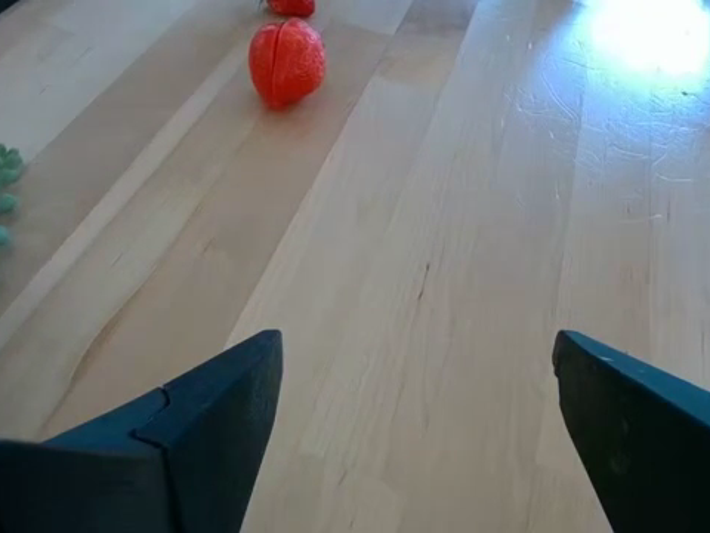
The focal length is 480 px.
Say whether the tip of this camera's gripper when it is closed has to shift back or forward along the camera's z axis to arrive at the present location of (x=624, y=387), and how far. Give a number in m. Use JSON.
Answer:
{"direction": "back", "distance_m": 0.031}

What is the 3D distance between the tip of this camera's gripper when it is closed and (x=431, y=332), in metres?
0.12

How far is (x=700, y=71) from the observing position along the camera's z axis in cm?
36.5

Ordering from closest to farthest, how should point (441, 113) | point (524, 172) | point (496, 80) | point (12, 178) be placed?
point (12, 178) → point (524, 172) → point (441, 113) → point (496, 80)

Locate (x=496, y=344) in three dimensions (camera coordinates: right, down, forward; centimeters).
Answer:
(6.6, 3.6, 22.3)

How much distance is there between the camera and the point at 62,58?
29.7 cm

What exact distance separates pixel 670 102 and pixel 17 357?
42.3 centimetres

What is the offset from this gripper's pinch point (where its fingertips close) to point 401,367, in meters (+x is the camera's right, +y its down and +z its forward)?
(0.008, 0.025, 0.102)

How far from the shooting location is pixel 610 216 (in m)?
0.28

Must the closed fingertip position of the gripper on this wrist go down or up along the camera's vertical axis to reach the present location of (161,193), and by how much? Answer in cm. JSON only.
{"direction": "up", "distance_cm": 5.8}

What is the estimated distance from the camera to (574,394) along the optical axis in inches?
3.36

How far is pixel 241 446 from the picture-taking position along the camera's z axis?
84 mm

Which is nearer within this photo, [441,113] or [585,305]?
[585,305]

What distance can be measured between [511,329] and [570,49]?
0.853ft

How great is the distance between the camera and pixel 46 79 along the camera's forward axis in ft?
0.94

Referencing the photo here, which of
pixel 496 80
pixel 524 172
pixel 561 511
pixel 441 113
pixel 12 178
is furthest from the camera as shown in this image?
pixel 496 80

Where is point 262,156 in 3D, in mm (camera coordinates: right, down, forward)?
(-52, -62, 272)

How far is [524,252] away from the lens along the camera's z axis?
255 mm

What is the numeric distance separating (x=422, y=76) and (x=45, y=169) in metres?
0.24

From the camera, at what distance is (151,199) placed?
0.808 ft

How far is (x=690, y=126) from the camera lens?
326 mm

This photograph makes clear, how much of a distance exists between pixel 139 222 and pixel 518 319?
19.2 centimetres

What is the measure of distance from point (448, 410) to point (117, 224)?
179 mm

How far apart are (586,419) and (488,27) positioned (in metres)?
0.37

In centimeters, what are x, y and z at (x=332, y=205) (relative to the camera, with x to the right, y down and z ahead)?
(-1.2, -3.3, 25.8)

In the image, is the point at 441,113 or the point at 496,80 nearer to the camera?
the point at 441,113
